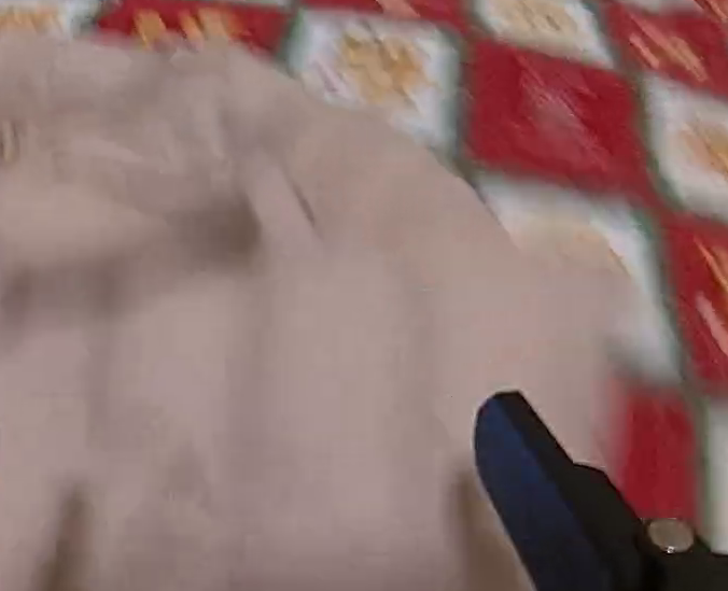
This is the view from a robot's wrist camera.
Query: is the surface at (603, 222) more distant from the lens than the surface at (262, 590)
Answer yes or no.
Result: Yes.
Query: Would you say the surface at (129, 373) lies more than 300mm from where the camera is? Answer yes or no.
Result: No.
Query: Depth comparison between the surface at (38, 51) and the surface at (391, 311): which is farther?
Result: The surface at (38, 51).
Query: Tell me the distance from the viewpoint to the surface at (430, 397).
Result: 193mm.
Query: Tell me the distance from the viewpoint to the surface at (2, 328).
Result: 187mm.
